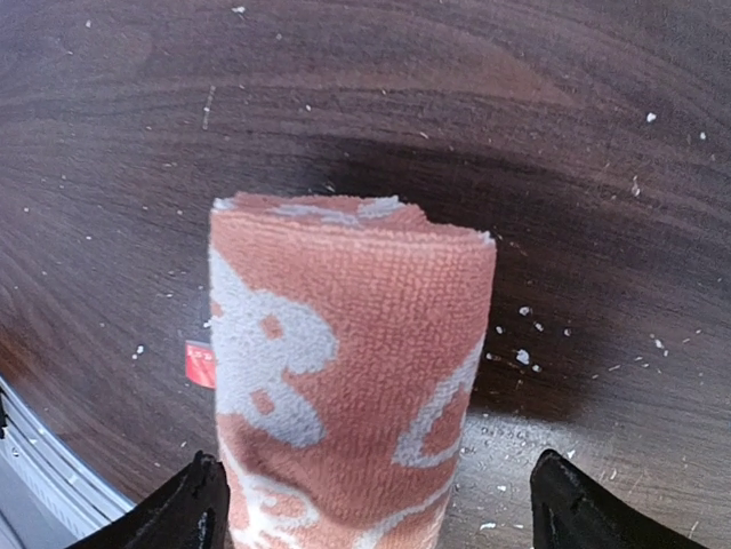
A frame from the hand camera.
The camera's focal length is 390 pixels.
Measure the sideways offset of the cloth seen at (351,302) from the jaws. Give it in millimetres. Left by 6 mm.
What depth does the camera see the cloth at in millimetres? Around 76 mm.
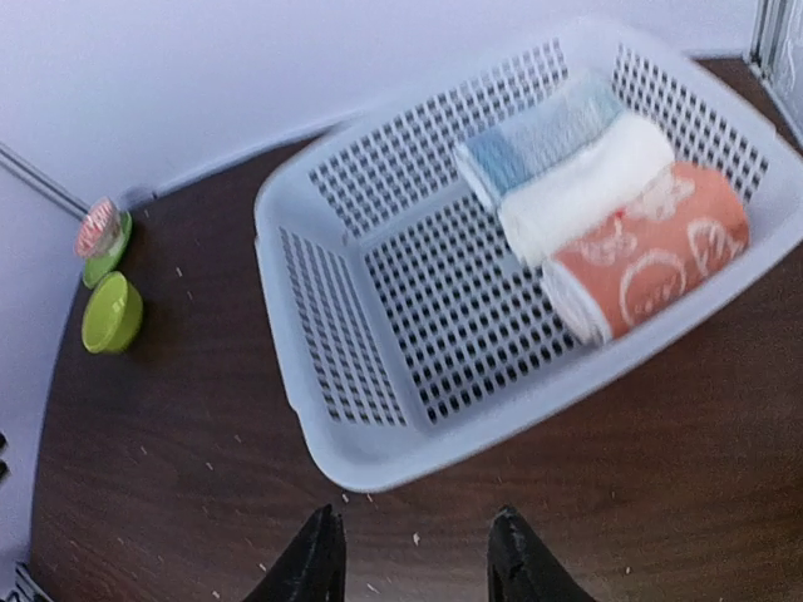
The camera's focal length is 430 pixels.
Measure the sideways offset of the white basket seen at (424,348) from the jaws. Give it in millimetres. Right by 11 mm.
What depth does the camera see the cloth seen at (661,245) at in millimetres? Around 216 mm.
